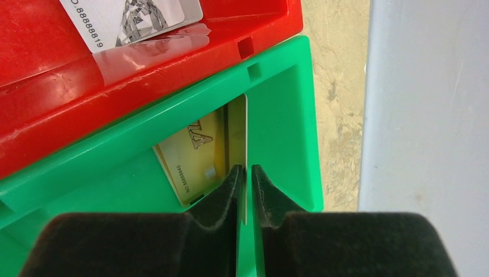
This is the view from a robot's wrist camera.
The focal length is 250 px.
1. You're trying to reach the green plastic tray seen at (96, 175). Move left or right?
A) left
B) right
A)
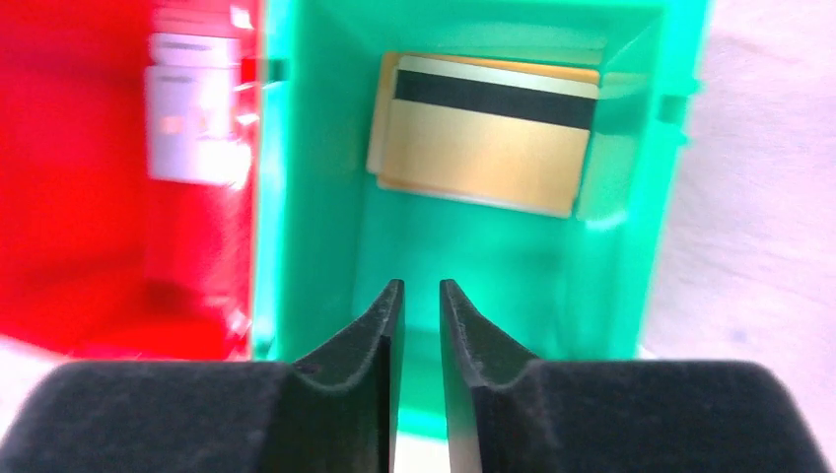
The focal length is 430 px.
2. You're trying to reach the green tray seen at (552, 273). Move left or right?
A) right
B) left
A)
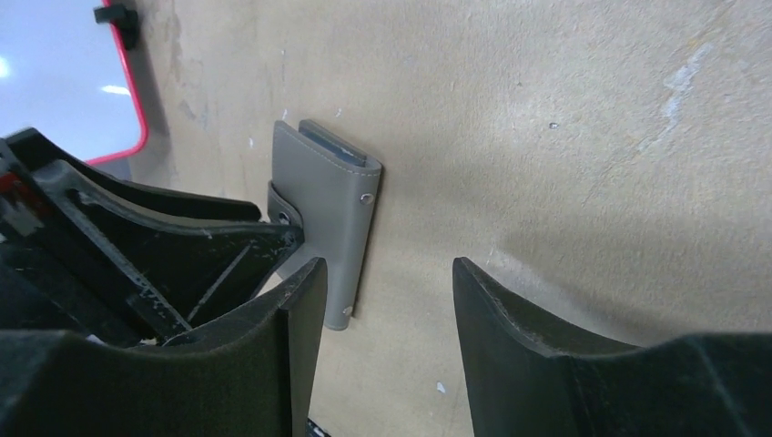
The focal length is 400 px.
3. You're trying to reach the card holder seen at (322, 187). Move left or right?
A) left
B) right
A)
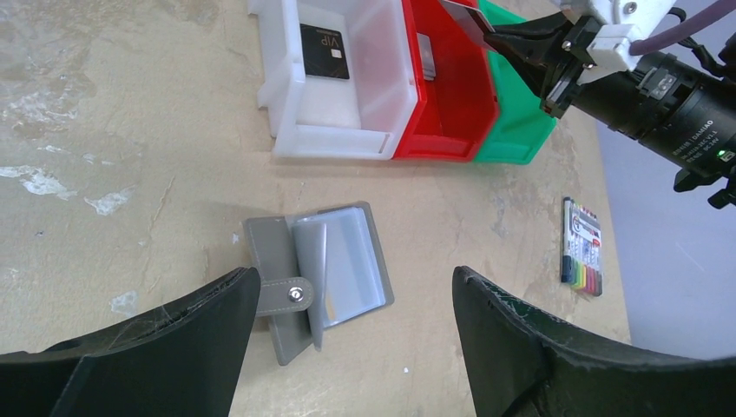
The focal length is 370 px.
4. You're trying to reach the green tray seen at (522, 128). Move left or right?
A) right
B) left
A)
